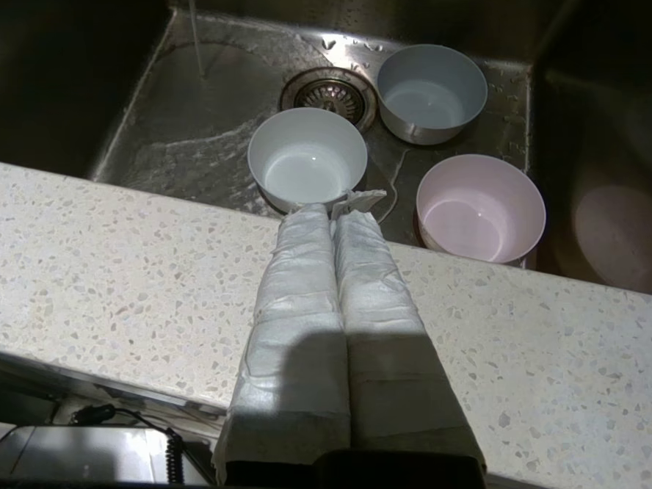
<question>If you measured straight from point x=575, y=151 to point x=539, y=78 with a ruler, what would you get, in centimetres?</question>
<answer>Approximately 17.4 centimetres.</answer>
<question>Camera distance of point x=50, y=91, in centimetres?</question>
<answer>Roughly 43.0 centimetres from the viewpoint.</answer>
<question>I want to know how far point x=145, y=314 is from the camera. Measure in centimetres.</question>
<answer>Estimated at 21.5 centimetres.</answer>
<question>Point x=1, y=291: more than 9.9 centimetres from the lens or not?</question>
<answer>Yep</answer>
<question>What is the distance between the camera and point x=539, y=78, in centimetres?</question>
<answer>It's roughly 60.6 centimetres from the lens.</answer>
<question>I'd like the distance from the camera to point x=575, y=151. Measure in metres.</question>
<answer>0.476 metres or so.</answer>
